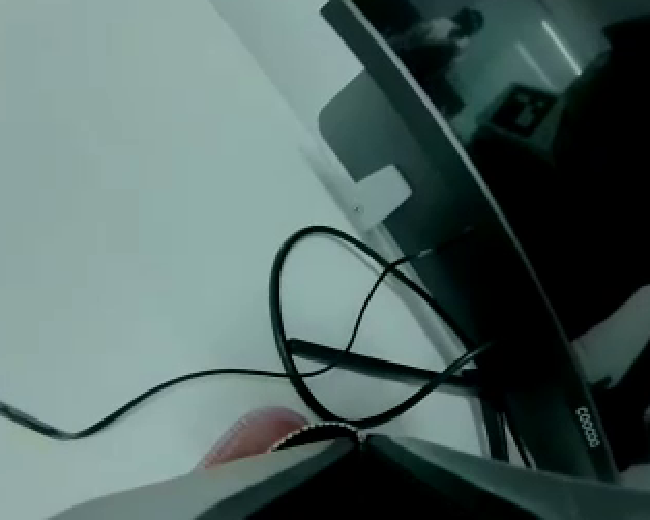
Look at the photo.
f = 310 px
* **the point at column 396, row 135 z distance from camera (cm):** 25
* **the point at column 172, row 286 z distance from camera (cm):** 14
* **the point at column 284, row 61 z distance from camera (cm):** 32
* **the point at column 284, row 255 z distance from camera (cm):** 20
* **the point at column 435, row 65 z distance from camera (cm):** 14
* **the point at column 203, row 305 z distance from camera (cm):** 14
